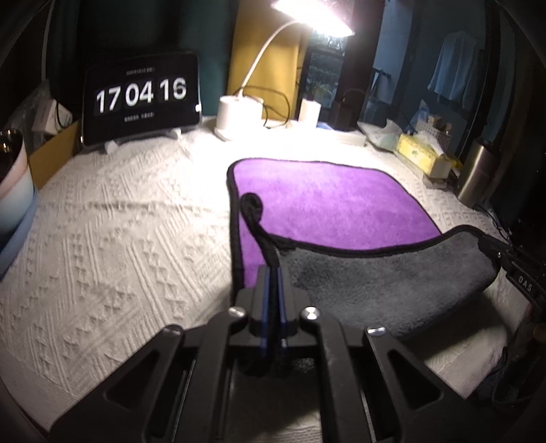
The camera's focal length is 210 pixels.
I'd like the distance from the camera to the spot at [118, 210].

About 0.190 m from the camera.

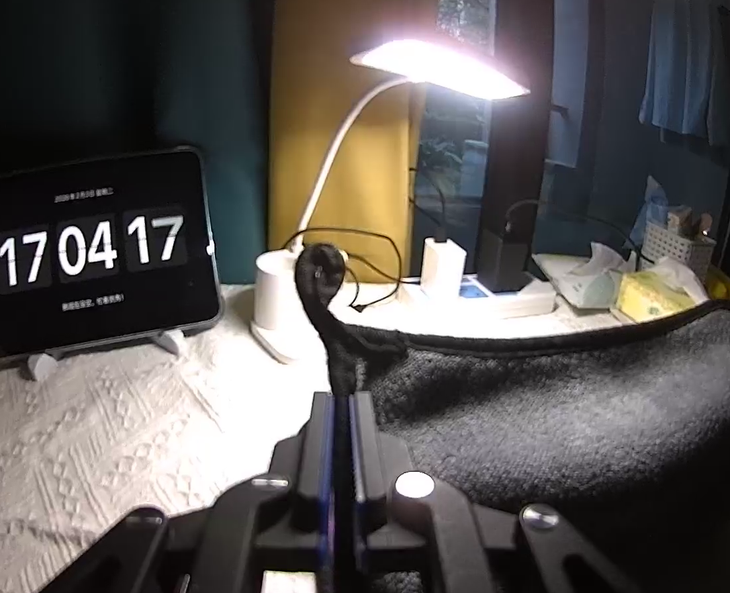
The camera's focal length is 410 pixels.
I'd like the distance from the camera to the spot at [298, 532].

About 0.069 m from the camera.

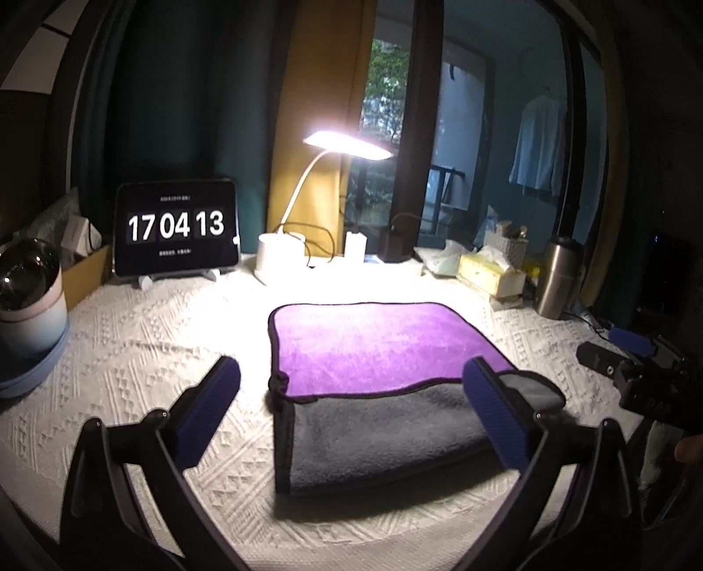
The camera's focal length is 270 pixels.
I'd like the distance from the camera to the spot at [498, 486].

About 0.149 m from the camera.

